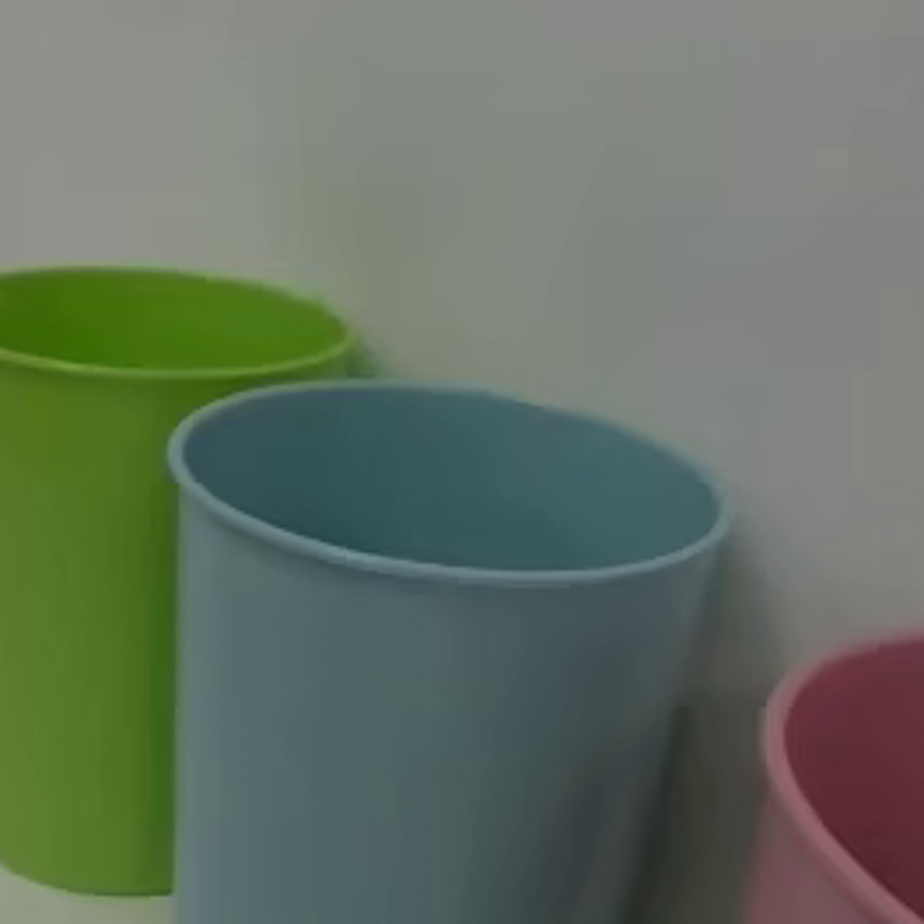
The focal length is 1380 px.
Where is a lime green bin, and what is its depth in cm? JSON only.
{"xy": [50, 421], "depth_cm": 47.1}
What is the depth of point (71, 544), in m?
0.49
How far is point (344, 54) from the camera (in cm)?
54.1
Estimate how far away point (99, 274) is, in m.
0.59
